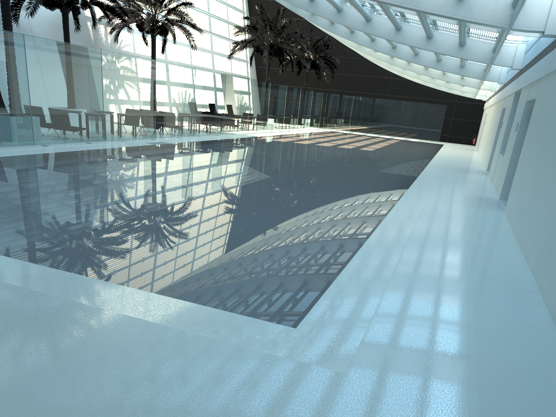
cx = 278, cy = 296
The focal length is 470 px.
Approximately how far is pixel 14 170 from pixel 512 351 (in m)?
9.43

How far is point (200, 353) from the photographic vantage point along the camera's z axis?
3383 mm

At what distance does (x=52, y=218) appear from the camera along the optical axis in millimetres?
6455

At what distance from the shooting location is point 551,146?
21.9ft

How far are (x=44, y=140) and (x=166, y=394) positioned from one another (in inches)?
496

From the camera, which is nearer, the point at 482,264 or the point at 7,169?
the point at 482,264

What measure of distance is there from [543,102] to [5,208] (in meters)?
8.95

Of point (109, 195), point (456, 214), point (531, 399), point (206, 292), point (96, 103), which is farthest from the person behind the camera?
point (96, 103)

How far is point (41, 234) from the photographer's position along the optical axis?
572 cm

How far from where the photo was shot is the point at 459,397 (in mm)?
3176

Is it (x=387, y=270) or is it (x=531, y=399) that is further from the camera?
(x=387, y=270)

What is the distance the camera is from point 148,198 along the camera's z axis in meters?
8.17

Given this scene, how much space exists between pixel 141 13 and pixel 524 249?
73.8ft

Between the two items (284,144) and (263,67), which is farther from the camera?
(263,67)

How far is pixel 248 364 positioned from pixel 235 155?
13.2 m

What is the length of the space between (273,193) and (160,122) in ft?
33.3

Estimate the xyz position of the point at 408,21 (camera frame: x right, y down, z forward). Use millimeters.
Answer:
(3876, -8185, 14110)

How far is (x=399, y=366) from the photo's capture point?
3494mm

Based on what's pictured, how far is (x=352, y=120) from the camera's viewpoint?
37.7 m

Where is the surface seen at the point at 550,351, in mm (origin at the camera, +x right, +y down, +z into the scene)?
(2288, 461, 3970)

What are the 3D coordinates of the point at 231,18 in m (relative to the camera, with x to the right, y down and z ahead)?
(-3.54, -21.17, 36.07)

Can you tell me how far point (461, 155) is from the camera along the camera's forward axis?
25.4 meters

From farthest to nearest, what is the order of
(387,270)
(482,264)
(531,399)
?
(482,264), (387,270), (531,399)
